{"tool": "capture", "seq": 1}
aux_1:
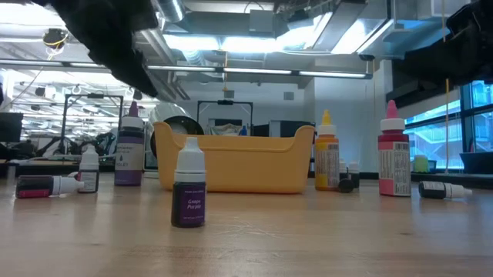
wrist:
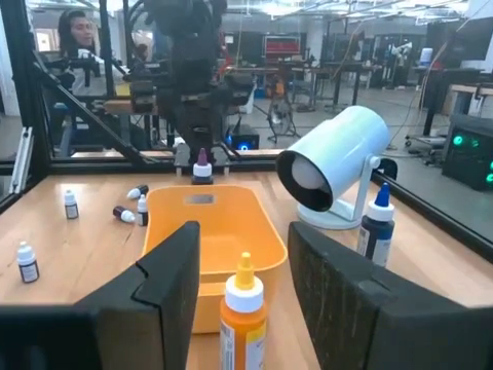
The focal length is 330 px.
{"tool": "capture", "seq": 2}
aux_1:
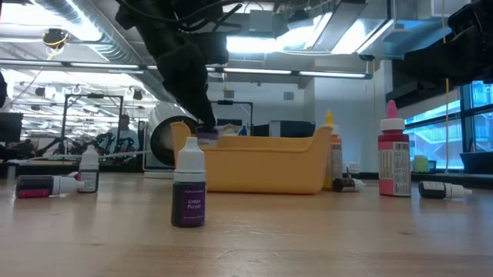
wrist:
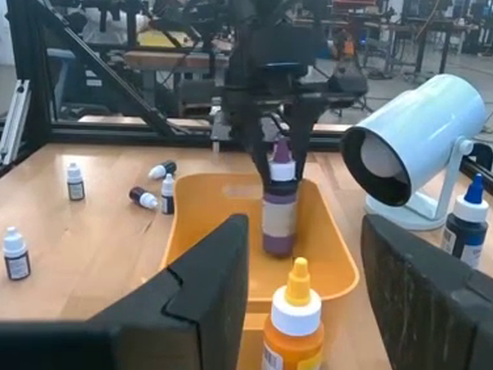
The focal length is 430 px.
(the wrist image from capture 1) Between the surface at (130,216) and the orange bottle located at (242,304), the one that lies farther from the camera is the surface at (130,216).
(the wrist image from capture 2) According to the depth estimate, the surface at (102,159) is 707 mm from the camera.
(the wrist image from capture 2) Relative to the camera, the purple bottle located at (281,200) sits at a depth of 410 mm.
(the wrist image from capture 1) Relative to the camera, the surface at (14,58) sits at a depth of 629 mm.
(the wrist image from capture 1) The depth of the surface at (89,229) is 496 mm.
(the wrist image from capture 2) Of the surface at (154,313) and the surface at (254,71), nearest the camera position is the surface at (154,313).
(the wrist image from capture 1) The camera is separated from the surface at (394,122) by 4240 mm.
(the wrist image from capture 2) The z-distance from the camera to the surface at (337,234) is 331 mm.
